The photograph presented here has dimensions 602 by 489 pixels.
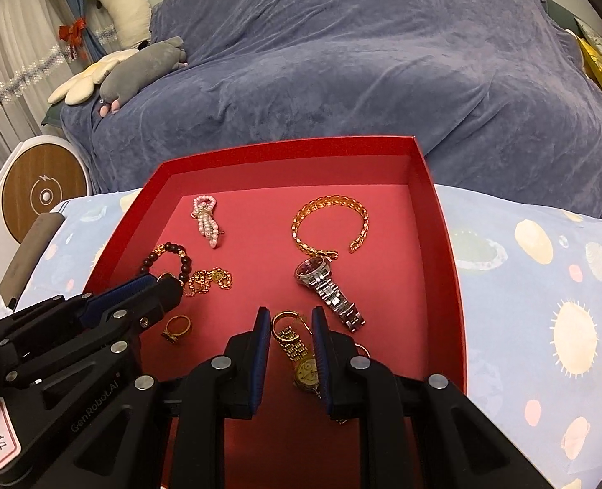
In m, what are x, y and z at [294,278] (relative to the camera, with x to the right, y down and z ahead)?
(-0.004, 0.023, 0.177)

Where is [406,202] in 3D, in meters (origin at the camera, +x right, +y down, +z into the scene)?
(0.086, -0.034, 0.196)

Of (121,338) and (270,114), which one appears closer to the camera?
(121,338)

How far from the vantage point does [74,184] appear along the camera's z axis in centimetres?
76.4

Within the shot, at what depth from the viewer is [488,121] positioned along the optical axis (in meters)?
0.443

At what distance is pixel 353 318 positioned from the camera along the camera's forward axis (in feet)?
0.465

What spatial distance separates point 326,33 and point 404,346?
0.941 metres

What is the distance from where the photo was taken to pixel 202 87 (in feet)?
1.981

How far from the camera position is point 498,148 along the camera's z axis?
46.2 cm

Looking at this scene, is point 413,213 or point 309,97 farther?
point 309,97

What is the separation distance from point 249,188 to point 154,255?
0.111 m

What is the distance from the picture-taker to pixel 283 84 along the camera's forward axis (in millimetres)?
538

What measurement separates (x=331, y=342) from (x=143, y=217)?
0.672 feet

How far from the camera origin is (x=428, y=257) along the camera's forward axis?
14.7 centimetres

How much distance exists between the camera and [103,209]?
0.287 meters

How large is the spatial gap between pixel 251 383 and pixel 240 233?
0.499 feet

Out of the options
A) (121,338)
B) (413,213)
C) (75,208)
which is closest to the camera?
(121,338)
